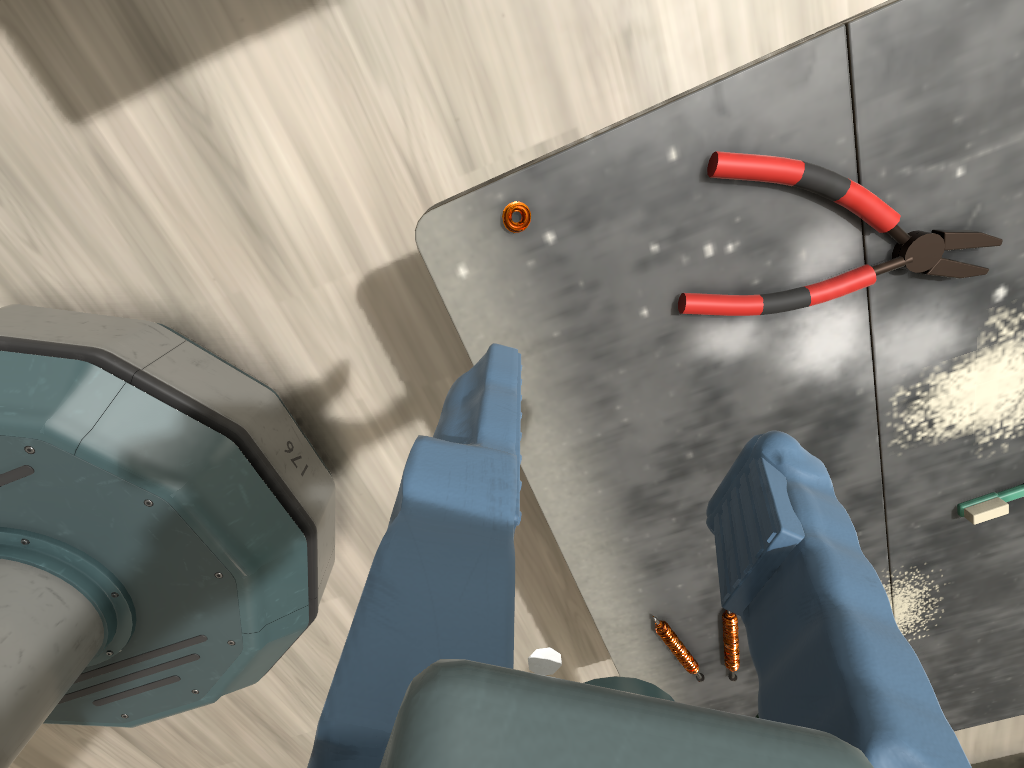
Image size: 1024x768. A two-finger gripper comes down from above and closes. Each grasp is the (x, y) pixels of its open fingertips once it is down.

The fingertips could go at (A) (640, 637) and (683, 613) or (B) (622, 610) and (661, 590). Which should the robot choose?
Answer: A

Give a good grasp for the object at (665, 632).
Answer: [[657, 648], [691, 633]]

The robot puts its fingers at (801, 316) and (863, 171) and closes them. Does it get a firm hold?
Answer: Yes

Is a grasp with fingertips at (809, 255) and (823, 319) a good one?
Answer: Yes

